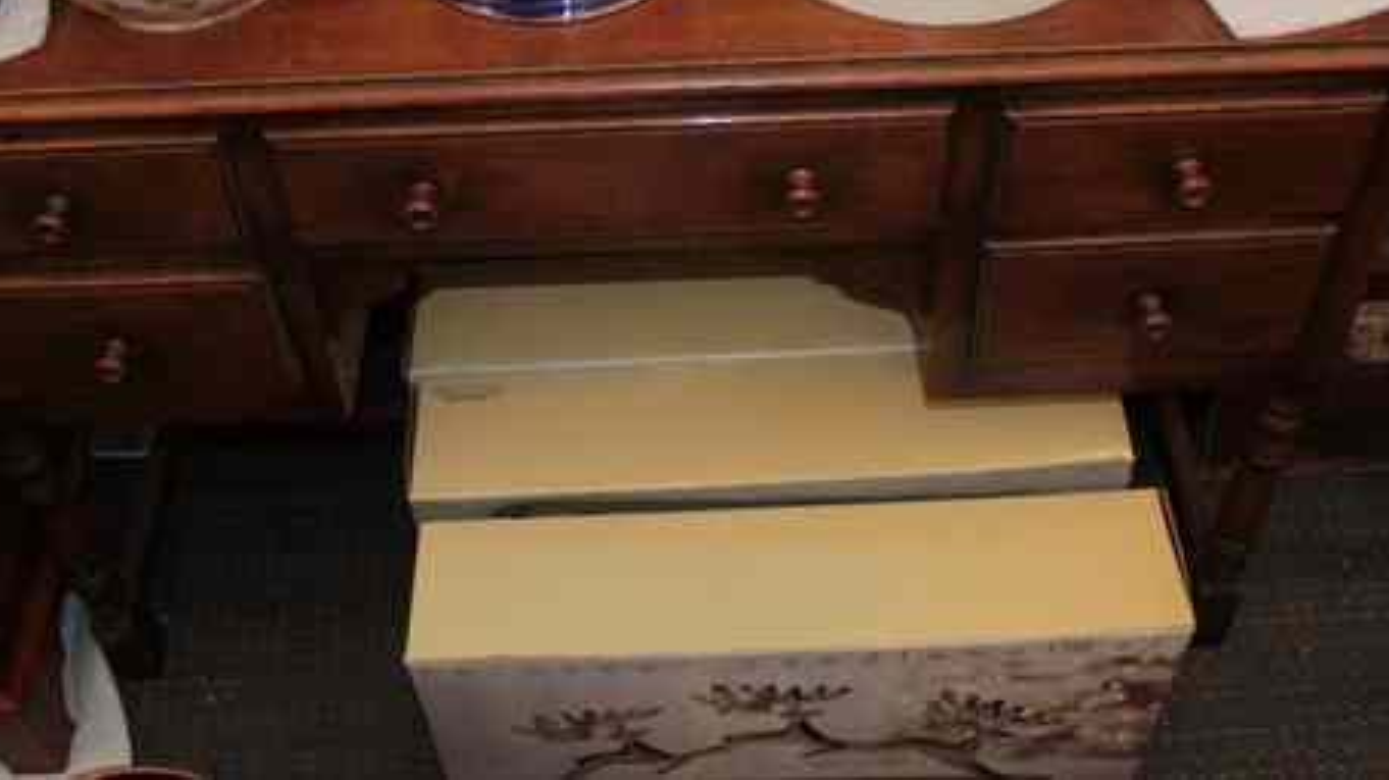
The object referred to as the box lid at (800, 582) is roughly 0.53 metres long.
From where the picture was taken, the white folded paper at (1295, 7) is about 1.59 metres away.
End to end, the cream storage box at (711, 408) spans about 0.53 metres.
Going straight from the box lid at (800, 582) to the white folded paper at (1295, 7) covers 0.54 metres.
